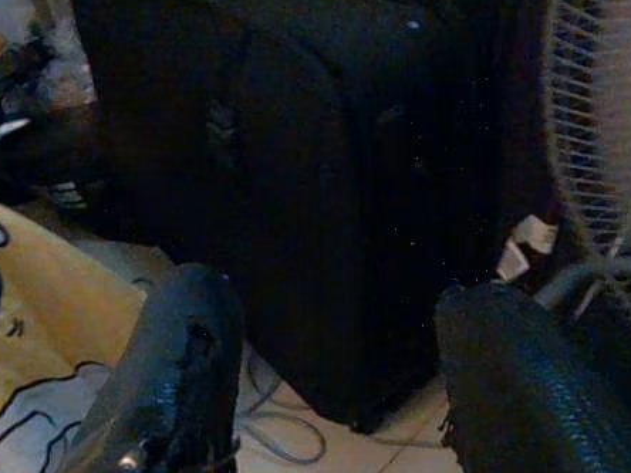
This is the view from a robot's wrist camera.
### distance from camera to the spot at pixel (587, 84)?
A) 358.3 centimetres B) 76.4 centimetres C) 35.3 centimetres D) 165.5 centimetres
C) 35.3 centimetres

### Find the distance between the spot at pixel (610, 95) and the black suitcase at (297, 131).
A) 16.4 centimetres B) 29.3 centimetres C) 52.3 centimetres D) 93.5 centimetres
B) 29.3 centimetres

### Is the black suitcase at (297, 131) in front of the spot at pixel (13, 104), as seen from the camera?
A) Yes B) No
A) Yes

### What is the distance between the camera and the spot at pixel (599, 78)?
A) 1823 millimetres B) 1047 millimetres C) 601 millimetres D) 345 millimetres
D) 345 millimetres

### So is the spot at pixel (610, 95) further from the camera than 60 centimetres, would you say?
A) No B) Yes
A) No

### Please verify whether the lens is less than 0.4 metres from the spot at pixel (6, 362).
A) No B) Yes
A) No

